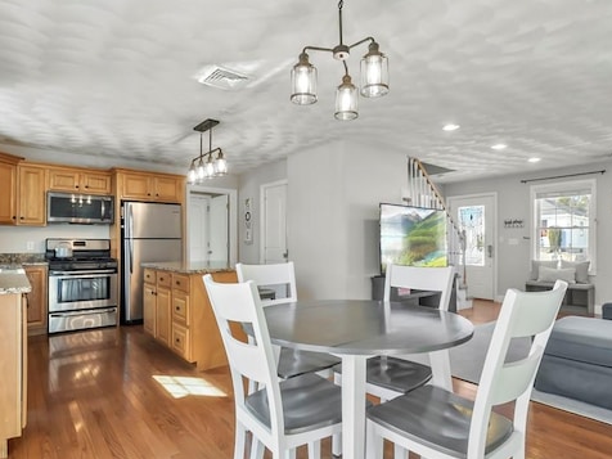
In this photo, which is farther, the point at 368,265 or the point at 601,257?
the point at 601,257

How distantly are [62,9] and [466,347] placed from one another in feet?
13.4

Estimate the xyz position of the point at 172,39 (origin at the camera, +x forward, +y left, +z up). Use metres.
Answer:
(2.39, 0.77, 1.11)

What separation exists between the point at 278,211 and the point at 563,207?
15.2ft

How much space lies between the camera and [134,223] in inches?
212

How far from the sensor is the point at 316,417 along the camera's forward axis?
59.2 inches

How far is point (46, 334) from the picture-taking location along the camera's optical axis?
187 inches

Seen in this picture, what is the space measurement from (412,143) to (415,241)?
3.89 ft

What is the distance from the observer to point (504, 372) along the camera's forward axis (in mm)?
1195

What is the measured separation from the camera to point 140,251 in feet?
17.7

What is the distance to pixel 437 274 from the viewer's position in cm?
228

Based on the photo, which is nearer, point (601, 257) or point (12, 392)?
point (12, 392)

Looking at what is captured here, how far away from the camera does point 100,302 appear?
5.09m

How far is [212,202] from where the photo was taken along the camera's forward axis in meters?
7.07

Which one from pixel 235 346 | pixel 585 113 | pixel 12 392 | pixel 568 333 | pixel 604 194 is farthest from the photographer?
pixel 604 194

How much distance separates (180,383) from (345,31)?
2.73 meters

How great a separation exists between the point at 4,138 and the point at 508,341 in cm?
550

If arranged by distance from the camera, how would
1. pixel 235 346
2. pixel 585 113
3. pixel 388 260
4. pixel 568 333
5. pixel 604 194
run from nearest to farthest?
pixel 235 346 < pixel 568 333 < pixel 585 113 < pixel 388 260 < pixel 604 194

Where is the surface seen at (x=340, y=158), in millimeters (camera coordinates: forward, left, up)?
(4629, -399, 815)

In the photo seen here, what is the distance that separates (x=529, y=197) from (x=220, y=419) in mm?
6345

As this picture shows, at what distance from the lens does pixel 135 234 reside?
17.6 ft

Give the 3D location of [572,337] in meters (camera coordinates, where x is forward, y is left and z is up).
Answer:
(2.67, -1.84, -0.75)

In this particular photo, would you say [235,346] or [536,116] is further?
[536,116]
